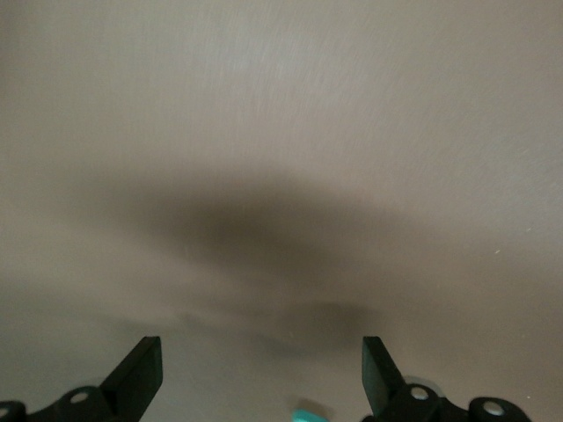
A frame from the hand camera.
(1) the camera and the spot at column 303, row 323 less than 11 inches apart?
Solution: yes
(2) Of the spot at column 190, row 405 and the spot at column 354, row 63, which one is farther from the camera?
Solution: the spot at column 190, row 405
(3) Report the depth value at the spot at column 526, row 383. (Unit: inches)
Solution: 8.4 inches
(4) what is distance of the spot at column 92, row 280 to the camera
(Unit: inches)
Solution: 6.9 inches
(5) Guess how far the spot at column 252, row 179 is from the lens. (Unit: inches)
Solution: 6.7 inches
